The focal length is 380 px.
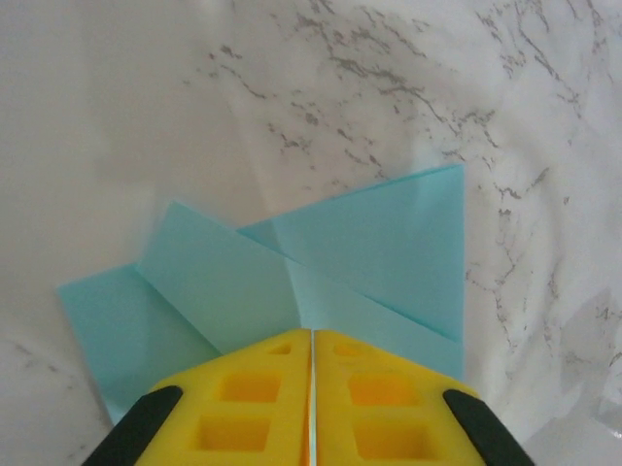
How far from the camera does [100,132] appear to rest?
0.203ft

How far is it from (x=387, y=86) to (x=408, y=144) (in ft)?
0.051

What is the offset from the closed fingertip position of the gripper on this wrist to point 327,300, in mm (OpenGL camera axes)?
(3, 12, 0)

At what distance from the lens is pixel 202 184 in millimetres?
72

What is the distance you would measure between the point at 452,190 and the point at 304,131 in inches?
2.02

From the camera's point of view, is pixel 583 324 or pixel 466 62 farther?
pixel 583 324

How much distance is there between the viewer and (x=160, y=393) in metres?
0.062

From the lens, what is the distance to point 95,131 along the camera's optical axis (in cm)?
6.2

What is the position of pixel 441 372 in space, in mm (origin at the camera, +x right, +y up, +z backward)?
(42, -45, -121)

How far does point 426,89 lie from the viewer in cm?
9.6

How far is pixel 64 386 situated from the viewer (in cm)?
6.7

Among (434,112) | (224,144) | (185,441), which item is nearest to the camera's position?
(185,441)

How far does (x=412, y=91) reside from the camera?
0.309 ft

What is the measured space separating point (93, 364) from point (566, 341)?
0.618 feet

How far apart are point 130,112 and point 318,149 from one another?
0.124ft

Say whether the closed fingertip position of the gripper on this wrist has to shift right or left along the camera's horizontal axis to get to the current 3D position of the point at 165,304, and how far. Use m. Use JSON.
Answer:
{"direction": "left", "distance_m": 0.029}

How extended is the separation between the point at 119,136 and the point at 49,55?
1.4 cm

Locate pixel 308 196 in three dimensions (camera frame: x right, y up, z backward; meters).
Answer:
(0.000, 0.008, -0.085)

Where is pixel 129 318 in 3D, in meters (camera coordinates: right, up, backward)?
(-0.034, -0.016, -0.071)

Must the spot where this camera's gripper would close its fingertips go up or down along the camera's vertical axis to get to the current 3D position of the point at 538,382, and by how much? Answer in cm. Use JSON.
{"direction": "down", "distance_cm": 3.7}

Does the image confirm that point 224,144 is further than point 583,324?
No

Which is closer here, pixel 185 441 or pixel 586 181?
pixel 185 441

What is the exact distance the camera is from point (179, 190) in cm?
7.0

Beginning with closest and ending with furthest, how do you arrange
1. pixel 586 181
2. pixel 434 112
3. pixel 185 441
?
pixel 185 441 → pixel 434 112 → pixel 586 181

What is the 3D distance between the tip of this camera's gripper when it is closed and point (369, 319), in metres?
0.018

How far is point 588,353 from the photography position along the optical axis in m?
0.189

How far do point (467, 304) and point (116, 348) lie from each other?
0.104 metres
